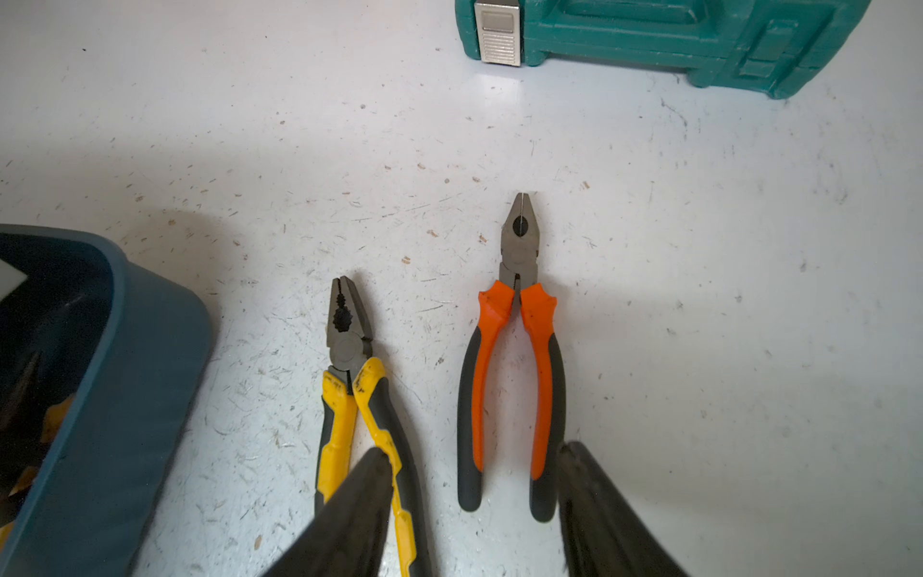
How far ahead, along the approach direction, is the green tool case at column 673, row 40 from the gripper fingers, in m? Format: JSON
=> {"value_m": 0.188}
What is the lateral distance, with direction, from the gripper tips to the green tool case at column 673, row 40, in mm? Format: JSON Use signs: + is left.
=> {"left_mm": -124}
